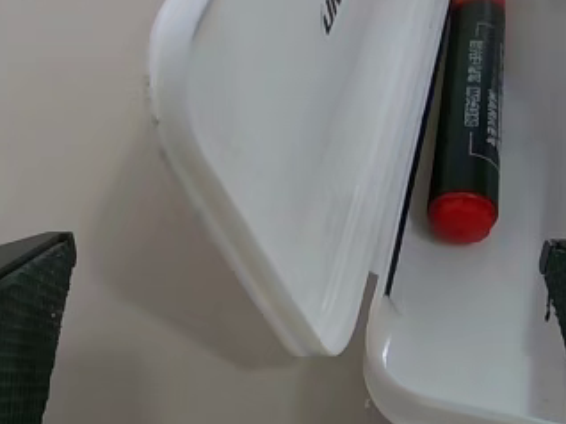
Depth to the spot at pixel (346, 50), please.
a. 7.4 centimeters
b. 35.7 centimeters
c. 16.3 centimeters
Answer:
c
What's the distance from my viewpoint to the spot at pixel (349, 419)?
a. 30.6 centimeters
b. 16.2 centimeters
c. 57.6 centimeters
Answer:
b
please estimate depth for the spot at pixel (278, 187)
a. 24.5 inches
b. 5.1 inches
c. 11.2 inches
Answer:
b
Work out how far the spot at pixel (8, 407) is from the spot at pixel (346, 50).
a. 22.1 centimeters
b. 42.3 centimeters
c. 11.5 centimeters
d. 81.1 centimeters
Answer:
c
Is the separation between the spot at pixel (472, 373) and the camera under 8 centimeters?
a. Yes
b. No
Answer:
b
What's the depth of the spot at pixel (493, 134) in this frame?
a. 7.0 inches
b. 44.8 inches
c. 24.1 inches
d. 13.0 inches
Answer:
a
